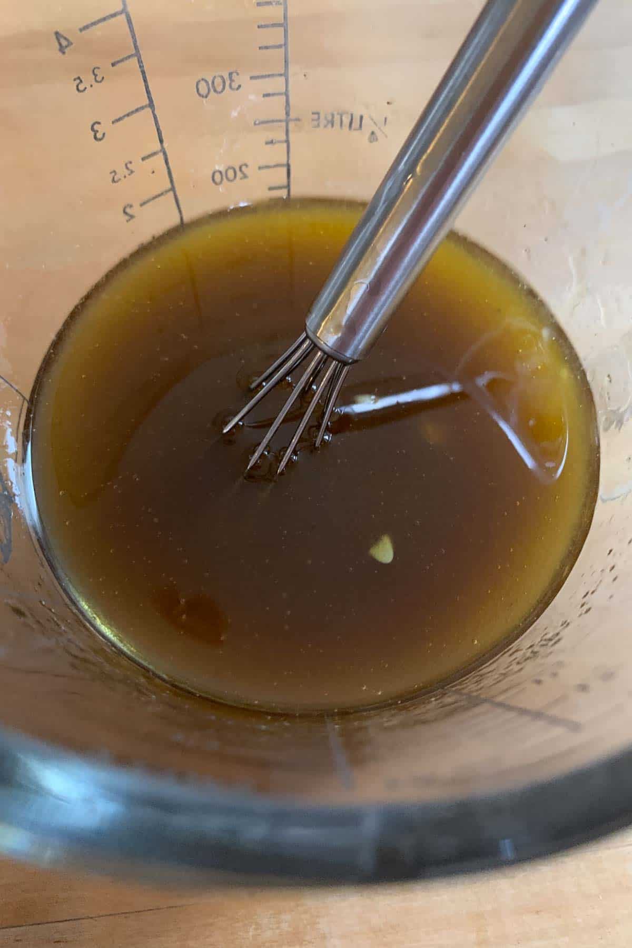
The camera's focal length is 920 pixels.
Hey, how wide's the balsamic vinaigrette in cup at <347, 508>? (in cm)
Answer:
Approximately 8.5 cm.
